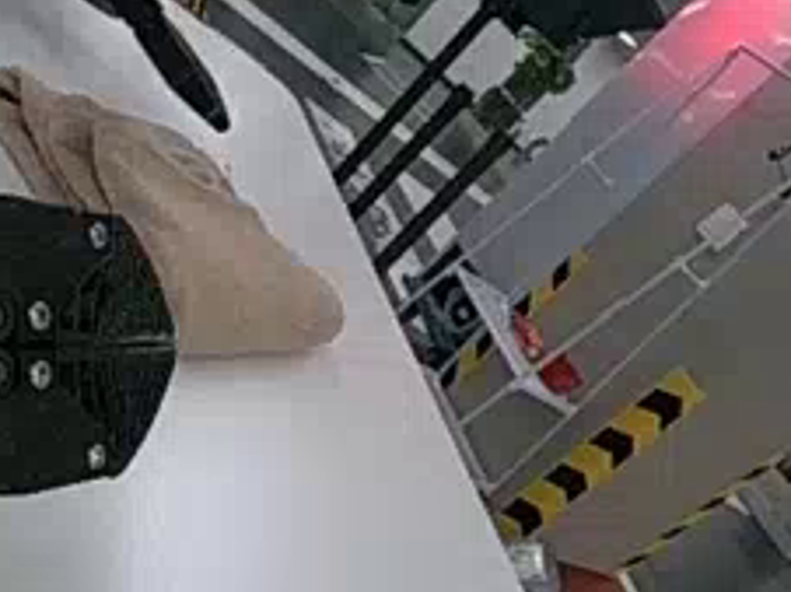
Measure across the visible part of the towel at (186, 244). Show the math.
Actual span ≈ 23.7 cm
Endpoints: (15, 68), (290, 352)
Apparent span = √((290 − 15)² + (352 − 68)²) = 395 px
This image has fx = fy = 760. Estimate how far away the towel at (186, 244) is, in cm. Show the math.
Depth = focal length × actual span / apparent span = 760 × 23.7 / 395 = 45.6 cm
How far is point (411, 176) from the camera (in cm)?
562.3
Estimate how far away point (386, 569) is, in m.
0.449
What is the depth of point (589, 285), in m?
2.609
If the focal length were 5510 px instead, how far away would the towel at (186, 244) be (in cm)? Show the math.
Depth = focal length × actual span / apparent span = 5510 × 23.7 / 395 = 330.6 cm
